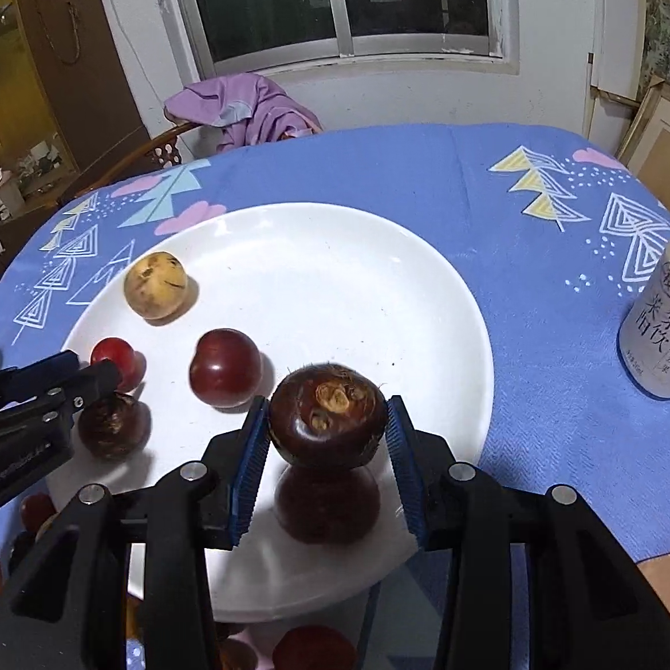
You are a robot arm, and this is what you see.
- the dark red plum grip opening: 35 millimeters.
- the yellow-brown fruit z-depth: 207 millimeters.
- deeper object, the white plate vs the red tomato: The white plate.
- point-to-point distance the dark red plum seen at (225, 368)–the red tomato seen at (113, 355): 79 millimeters.
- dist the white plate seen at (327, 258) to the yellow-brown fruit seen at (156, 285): 115 millimeters.
